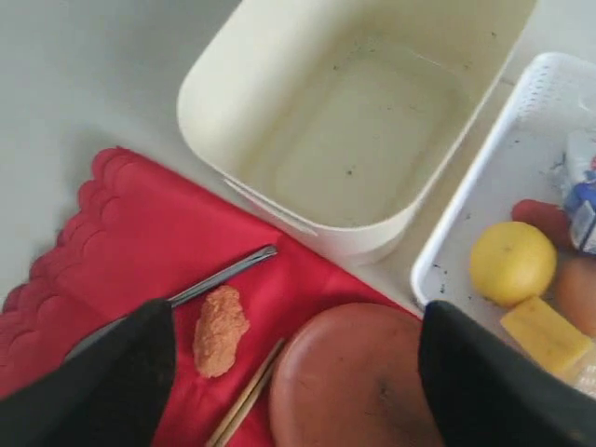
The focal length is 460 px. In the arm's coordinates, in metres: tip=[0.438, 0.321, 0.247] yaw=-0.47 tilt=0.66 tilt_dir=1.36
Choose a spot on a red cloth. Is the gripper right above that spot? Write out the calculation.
Red cloth: at (150, 233)
Spot straight below the gripper: (354, 336)
Gap right in the picture ≈ -0.186 m
Gap up in the picture ≈ 0.090 m
Picture right, in the arm's axes = (cos(yaw), sin(yaw)) = (cos(-0.47), sin(-0.47)) = (0.892, -0.453)
Picture up, in the arm's axes = (-sin(yaw), cos(yaw)) = (0.453, 0.892)
Move = gap right × picture right + gap up × picture up = -0.186 × (0.892, -0.453) + 0.090 × (0.453, 0.892) = (-0.125, 0.165) m
Target = tip + move = (0.438, 0.321) + (-0.125, 0.165) = (0.313, 0.486) m
Distance to move = √((-0.125)² + 0.165²) = 0.207 m
Lined up (within 0.02 m)? 0.207 ≥ 0.02, so no
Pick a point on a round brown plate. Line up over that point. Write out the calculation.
Round brown plate: at (346, 388)
Spot straight below the gripper: (354, 336)
Gap right in the picture ≈ -0.007 m
Gap up in the picture ≈ -0.039 m
Picture right, in the arm's axes = (cos(yaw), sin(yaw)) = (cos(-0.47), sin(-0.47)) = (0.892, -0.453)
Picture up, in the arm's axes = (-sin(yaw), cos(yaw)) = (0.453, 0.892)
Move = gap right × picture right + gap up × picture up = -0.007 × (0.892, -0.453) + (-0.039) × (0.453, 0.892) = (-0.024, -0.032) m
Target = tip + move = (0.438, 0.321) + (-0.024, -0.032) = (0.414, 0.289) m
Distance to move = √((-0.024)² + (-0.032)²) = 0.040 m
Already lined up (within 0.02 m)? 0.040 ≥ 0.02, so no
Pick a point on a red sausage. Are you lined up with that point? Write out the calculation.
Red sausage: at (545, 216)
Spot straight below the gripper: (354, 336)
Gap right in the picture ≈ 0.147 m
Gap up in the picture ≈ 0.090 m
Picture right, in the arm's axes = (cos(yaw), sin(yaw)) = (cos(-0.47), sin(-0.47)) = (0.892, -0.453)
Picture up, in the arm's axes = (-sin(yaw), cos(yaw)) = (0.453, 0.892)
Move = gap right × picture right + gap up × picture up = 0.147 × (0.892, -0.453) + 0.090 × (0.453, 0.892) = (0.172, 0.014) m
Target = tip + move = (0.438, 0.321) + (0.172, 0.014) = (0.610, 0.335) m
Distance to move = √(0.172² + 0.014²) = 0.173 m
Lined up (within 0.02 m)? 0.173 ≥ 0.02, so no
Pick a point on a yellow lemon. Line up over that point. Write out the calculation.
Yellow lemon: at (514, 256)
Spot straight below the gripper: (354, 336)
Gap right in the picture ≈ 0.114 m
Gap up in the picture ≈ 0.054 m
Picture right, in the arm's axes = (cos(yaw), sin(yaw)) = (cos(-0.47), sin(-0.47)) = (0.892, -0.453)
Picture up, in the arm's axes = (-sin(yaw), cos(yaw)) = (0.453, 0.892)
Move = gap right × picture right + gap up × picture up = 0.114 × (0.892, -0.453) + 0.054 × (0.453, 0.892) = (0.126, -0.003) m
Target = tip + move = (0.438, 0.321) + (0.126, -0.003) = (0.564, 0.318) m
Distance to move = √(0.126² + (-0.003)²) = 0.126 m
Already lined up (within 0.02 m)? 0.126 ≥ 0.02, so no
